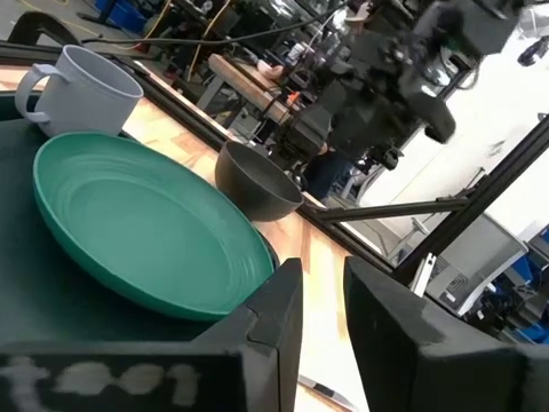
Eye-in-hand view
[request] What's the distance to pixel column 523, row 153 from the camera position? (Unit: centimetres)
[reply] about 72.1 cm
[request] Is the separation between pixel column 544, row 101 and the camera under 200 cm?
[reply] nope
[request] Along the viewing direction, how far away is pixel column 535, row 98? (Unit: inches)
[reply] about 160.0 in
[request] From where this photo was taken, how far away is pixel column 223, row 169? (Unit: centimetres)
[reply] about 54.0 cm
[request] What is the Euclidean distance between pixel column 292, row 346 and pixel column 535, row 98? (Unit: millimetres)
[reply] about 5146 mm
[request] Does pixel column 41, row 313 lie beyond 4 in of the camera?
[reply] yep
